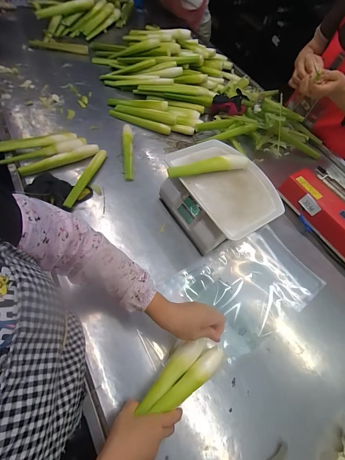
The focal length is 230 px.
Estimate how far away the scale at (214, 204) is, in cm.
64.2
